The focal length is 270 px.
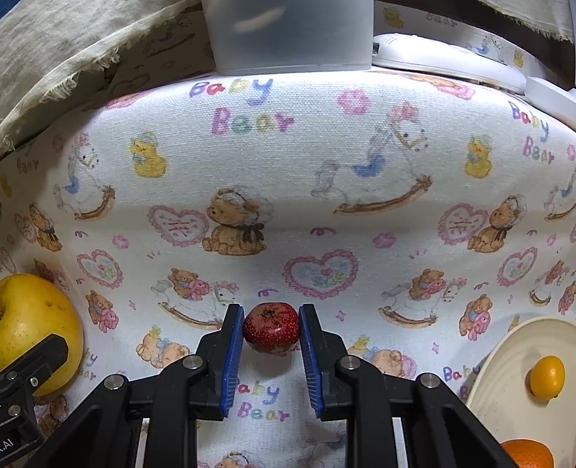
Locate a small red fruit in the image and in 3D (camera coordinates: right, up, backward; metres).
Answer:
(271, 327), at (-0.007, -0.039, -0.106)

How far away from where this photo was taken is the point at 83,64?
0.200 ft

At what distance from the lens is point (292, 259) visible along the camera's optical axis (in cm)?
12.2

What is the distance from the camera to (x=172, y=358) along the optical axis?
144mm

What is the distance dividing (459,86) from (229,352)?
0.447 ft

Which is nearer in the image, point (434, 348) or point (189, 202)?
point (189, 202)

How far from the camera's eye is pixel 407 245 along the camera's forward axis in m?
0.12

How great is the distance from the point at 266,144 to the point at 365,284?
0.279 feet

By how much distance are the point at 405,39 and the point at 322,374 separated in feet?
0.53

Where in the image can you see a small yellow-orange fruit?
(547, 377)

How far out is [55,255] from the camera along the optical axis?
127 millimetres

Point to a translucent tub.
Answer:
[286,12]

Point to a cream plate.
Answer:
(500, 383)

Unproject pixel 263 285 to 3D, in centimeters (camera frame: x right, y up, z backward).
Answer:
(-1.2, -2.7, -13.4)

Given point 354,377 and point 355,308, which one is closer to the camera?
point 354,377

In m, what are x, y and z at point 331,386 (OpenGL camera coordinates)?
(0.014, -0.045, -0.069)

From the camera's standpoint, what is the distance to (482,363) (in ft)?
0.41

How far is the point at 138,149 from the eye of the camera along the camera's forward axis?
3.47 inches

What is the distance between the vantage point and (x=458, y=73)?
0.10m

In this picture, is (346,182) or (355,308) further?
(355,308)

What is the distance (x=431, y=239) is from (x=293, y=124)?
0.265ft
